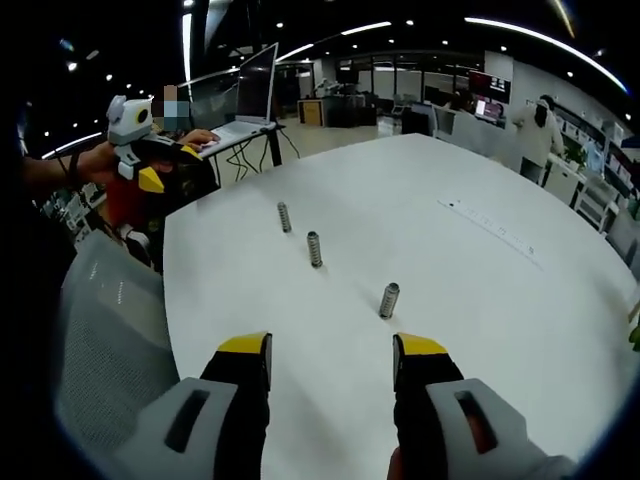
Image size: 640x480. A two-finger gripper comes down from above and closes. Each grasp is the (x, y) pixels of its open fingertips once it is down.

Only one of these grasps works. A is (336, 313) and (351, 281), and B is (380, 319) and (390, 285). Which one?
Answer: B

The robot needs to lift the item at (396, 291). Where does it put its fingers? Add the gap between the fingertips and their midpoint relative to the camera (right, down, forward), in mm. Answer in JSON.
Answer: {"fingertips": [[369, 295], [409, 309]], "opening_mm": 49, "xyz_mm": [68, 65, 225]}

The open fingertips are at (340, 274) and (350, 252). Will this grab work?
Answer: No

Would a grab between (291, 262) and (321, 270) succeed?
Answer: No

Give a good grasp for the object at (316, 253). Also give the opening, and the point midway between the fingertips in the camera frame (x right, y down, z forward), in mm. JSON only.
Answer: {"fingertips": [[299, 248], [330, 253]], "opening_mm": 46, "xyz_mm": [-19, 9, 295]}

